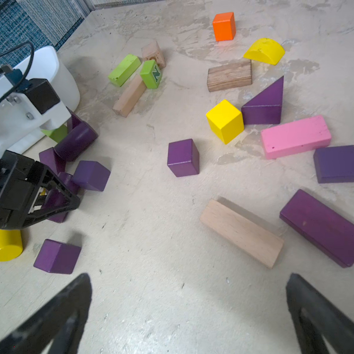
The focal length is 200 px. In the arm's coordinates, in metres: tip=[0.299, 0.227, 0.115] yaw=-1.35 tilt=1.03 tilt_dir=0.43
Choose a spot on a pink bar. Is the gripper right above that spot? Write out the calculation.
Pink bar: at (295, 136)
Spot straight below the gripper: (226, 295)
Gap right in the picture ≈ 0.085 m
Gap up in the picture ≈ 0.132 m
Picture right, in the arm's axes = (cos(yaw), sin(yaw)) = (cos(-1.35), sin(-1.35)) = (0.219, -0.976)
Picture up, in the arm's axes = (-sin(yaw), cos(yaw)) = (0.976, 0.219)
Move = gap right × picture right + gap up × picture up = 0.085 × (0.219, -0.976) + 0.132 × (0.976, 0.219) = (0.147, -0.054) m
Goal = tip + move = (0.299, 0.227) + (0.147, -0.054) = (0.446, 0.173) m
Length of the move = √(0.147² + (-0.054)²) = 0.157 m
Lined up (within 0.02 m)? 0.157 ≥ 0.02, so no
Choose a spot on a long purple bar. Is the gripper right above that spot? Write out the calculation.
Long purple bar: at (324, 228)
Spot straight below the gripper: (226, 295)
Gap right in the picture ≈ 0.087 m
Gap up in the picture ≈ 0.044 m
Picture right, in the arm's axes = (cos(yaw), sin(yaw)) = (cos(-1.35), sin(-1.35)) = (0.219, -0.976)
Picture up, in the arm's axes = (-sin(yaw), cos(yaw)) = (0.976, 0.219)
Move = gap right × picture right + gap up × picture up = 0.087 × (0.219, -0.976) + 0.044 × (0.976, 0.219) = (0.062, -0.075) m
Goal = tip + move = (0.299, 0.227) + (0.062, -0.075) = (0.361, 0.152) m
Length of the move = √(0.062² + (-0.075)²) = 0.097 m
Lined up (within 0.02 m)? 0.097 ≥ 0.02, so no
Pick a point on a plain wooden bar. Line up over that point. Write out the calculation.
Plain wooden bar: at (241, 233)
Spot straight below the gripper: (226, 295)
Gap right in the picture ≈ 0.020 m
Gap up in the picture ≈ 0.045 m
Picture right, in the arm's axes = (cos(yaw), sin(yaw)) = (cos(-1.35), sin(-1.35)) = (0.219, -0.976)
Picture up, in the arm's axes = (-sin(yaw), cos(yaw)) = (0.976, 0.219)
Move = gap right × picture right + gap up × picture up = 0.020 × (0.219, -0.976) + 0.045 × (0.976, 0.219) = (0.048, -0.010) m
Goal = tip + move = (0.299, 0.227) + (0.048, -0.010) = (0.347, 0.217) m
Length of the move = √(0.048² + (-0.010)²) = 0.049 m
Lined up before moving (within 0.02 m)? 0.049 ≥ 0.02, so no
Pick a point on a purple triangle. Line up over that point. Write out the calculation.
Purple triangle: at (265, 103)
Spot straight below the gripper: (226, 295)
Gap right in the picture ≈ 0.062 m
Gap up in the picture ≈ 0.167 m
Picture right, in the arm's axes = (cos(yaw), sin(yaw)) = (cos(-1.35), sin(-1.35)) = (0.219, -0.976)
Picture up, in the arm's axes = (-sin(yaw), cos(yaw)) = (0.976, 0.219)
Move = gap right × picture right + gap up × picture up = 0.062 × (0.219, -0.976) + 0.167 × (0.976, 0.219) = (0.177, -0.024) m
Goal = tip + move = (0.299, 0.227) + (0.177, -0.024) = (0.476, 0.203) m
Length of the move = √(0.177² + (-0.024)²) = 0.179 m
Lined up before moving (within 0.02 m)? 0.179 ≥ 0.02, so no
